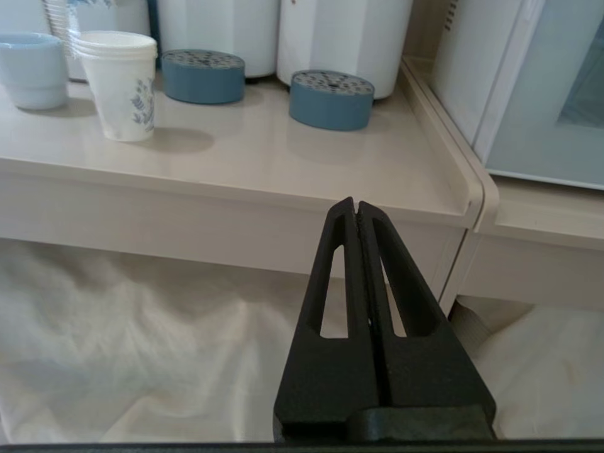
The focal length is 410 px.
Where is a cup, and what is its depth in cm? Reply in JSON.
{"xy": [120, 89], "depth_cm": 41.4}
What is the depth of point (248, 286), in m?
0.668
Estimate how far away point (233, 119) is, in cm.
54.5
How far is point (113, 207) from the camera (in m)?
0.419
